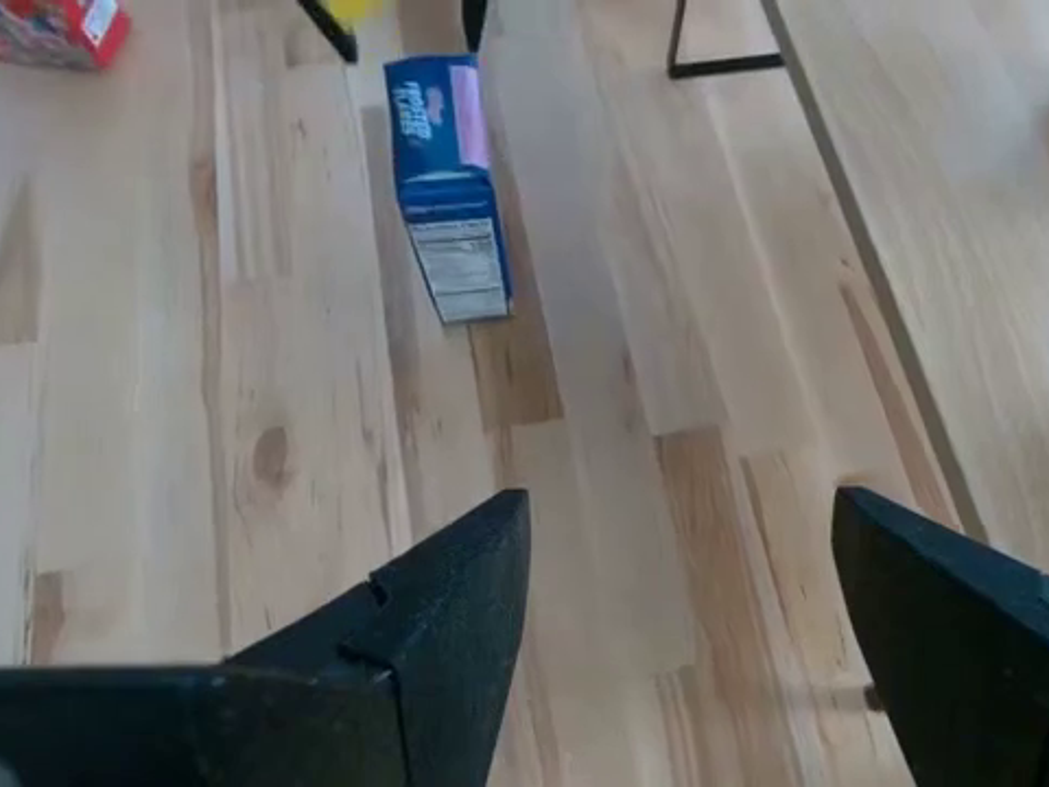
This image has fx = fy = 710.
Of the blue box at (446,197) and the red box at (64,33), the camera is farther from the red box.
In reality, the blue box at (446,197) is 1.5 inches wide.
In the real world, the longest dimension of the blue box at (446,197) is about 5.2 inches.
